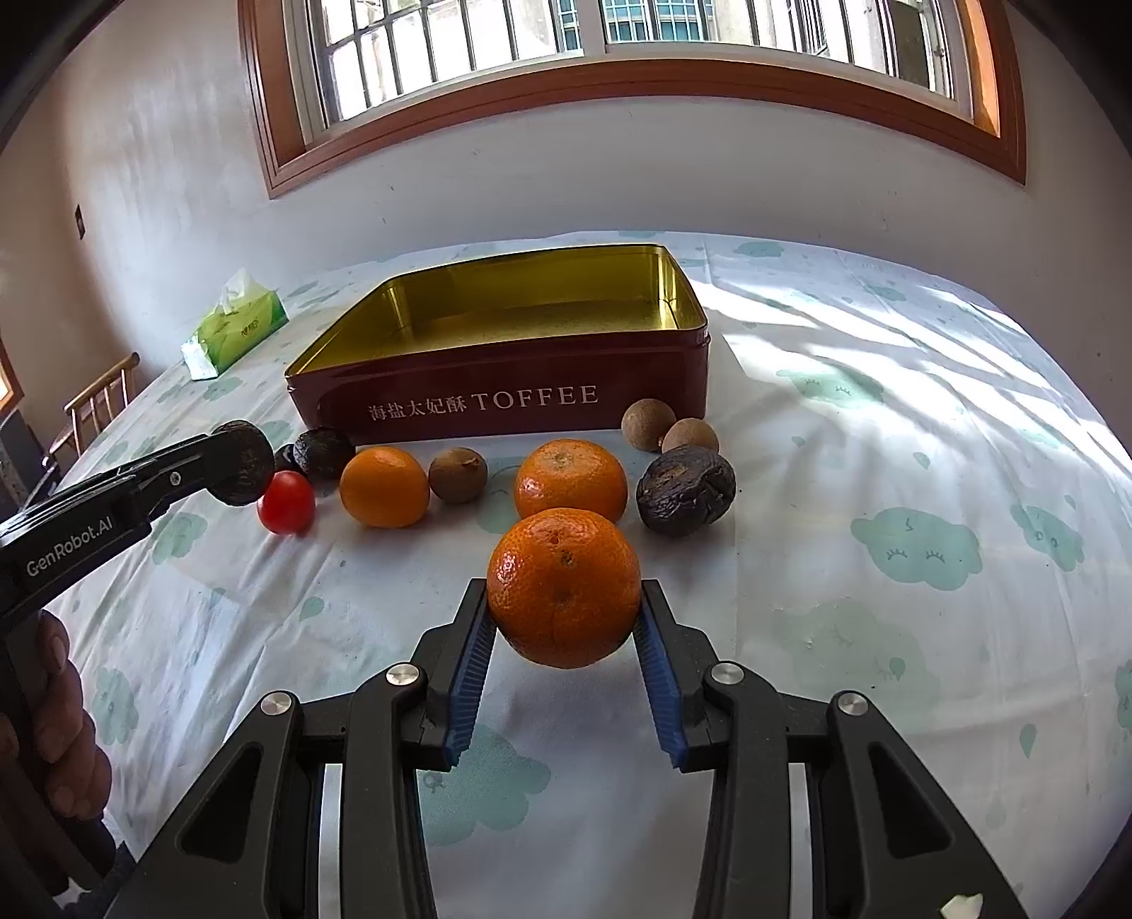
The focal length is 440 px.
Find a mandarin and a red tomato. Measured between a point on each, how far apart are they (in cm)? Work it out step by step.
Mandarin: at (564, 572), depth ≈ 9.9 cm
Red tomato: at (284, 508), depth ≈ 17.1 cm
Gap across the image ≈ 12.9 cm
Depth gap = 17.1 - 9.9 = 7.2 cm
Straight-line distance = √(gap across the image² + depth gap²) = √(12.9² + 7.2²) = 14.8 cm
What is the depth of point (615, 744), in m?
0.108
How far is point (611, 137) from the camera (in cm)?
51.5
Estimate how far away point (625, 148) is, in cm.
52.3
